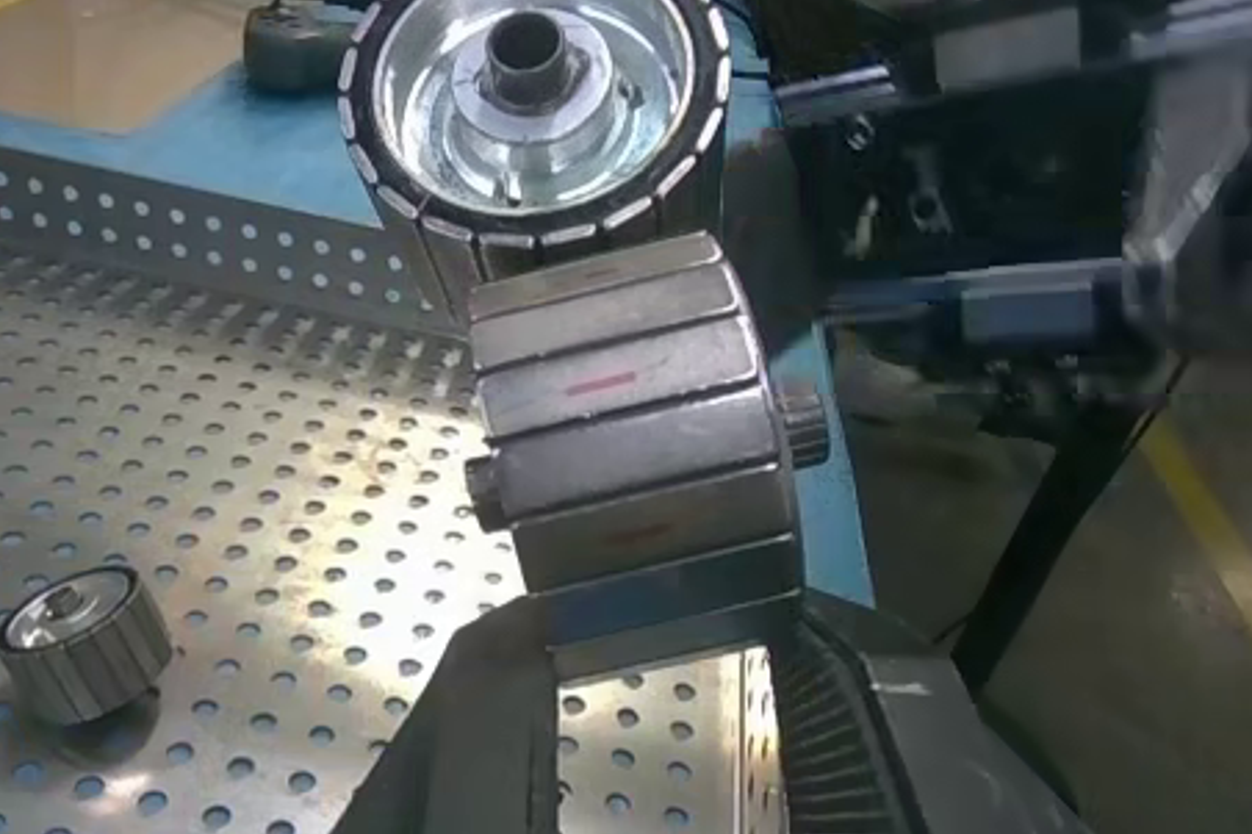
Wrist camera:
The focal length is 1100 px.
Query: Find the true width of the ridged silver cylinder at (x=81, y=666). I need it in metres. No need to be exact. Reply in plain English.
Result: About 0.03 meters.
Query: Say the depth of the ribbed metal roller at (x=535, y=81). I need it in metres. No need to be exact. Reply in plain English.
Result: Roughly 0.13 meters.
Query: How far into the scene is the ridged silver cylinder at (x=81, y=666), counting from the camera? I need it in metres. No need to be exact. Reply in plain English.
Result: Roughly 0.23 meters.
Query: Next, the distance between the ridged silver cylinder at (x=81, y=666) and the ribbed metal roller at (x=535, y=81). I need it in metres. No need to be exact. Reply in plain English.
Result: It comes to 0.16 meters.
